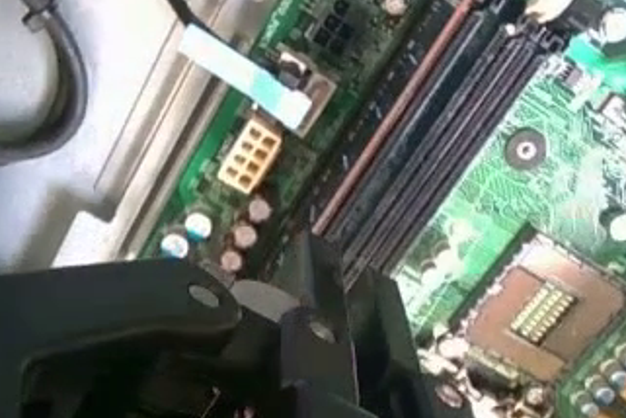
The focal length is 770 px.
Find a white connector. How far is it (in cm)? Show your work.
Position in the image: (248, 151)
Opposite edges: (230, 189), (269, 128)
Size in the image = sqrt((269 - 230)^2 + (189 - 128)^2) = 72 px
Real size: about 2.0 cm
Depth = focal length * real size / size in the image = 770 * 2.0 / 72 = 21.4 cm
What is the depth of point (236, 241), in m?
0.22
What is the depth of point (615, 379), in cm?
24.7
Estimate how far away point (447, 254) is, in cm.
22.8
